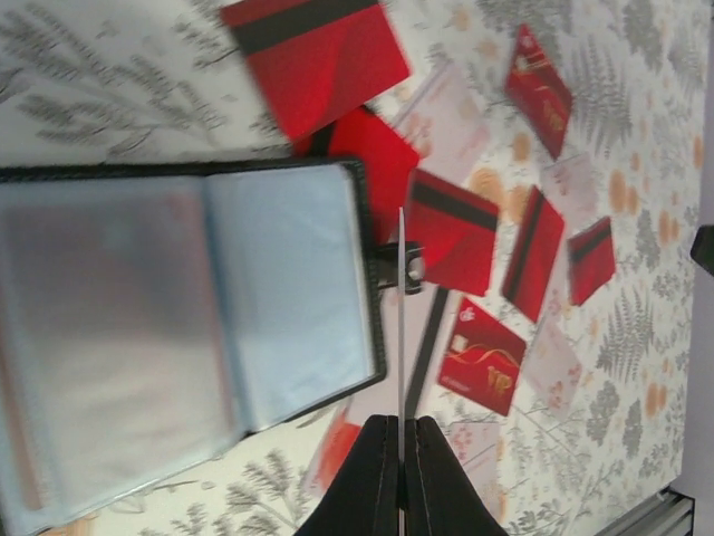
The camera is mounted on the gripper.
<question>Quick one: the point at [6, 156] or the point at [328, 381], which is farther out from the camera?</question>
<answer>point at [328, 381]</answer>
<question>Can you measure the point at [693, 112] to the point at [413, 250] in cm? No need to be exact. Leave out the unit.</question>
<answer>60</answer>
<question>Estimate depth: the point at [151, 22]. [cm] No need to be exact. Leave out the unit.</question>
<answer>16</answer>
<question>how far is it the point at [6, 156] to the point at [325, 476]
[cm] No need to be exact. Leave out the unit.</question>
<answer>17</answer>
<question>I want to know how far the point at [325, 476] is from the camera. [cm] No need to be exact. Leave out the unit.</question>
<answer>22</answer>
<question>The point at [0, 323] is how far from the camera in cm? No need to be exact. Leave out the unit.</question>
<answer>13</answer>
